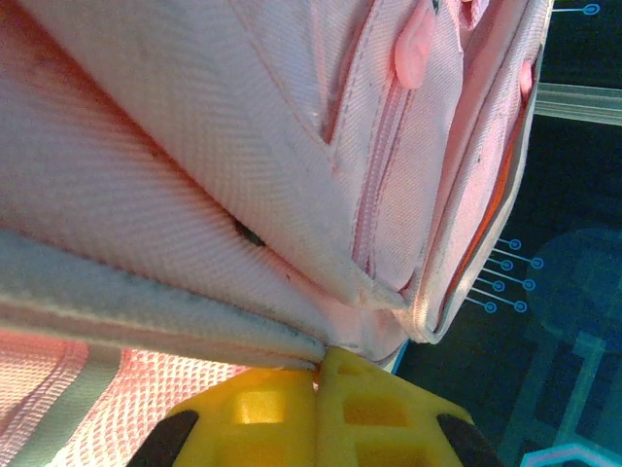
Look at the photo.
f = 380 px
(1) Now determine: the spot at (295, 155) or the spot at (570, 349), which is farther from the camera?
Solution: I think the spot at (570, 349).
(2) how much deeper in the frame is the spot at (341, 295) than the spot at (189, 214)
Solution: The gap is 3.4 cm.
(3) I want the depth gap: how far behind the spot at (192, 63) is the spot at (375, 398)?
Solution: I'd say 2.1 cm.
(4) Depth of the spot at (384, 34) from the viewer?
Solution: Maybe 8.9 cm.
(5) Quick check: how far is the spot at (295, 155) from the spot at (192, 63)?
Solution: Roughly 2.6 cm in a straight line.
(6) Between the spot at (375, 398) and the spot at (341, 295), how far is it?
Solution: It's about 2.7 cm.
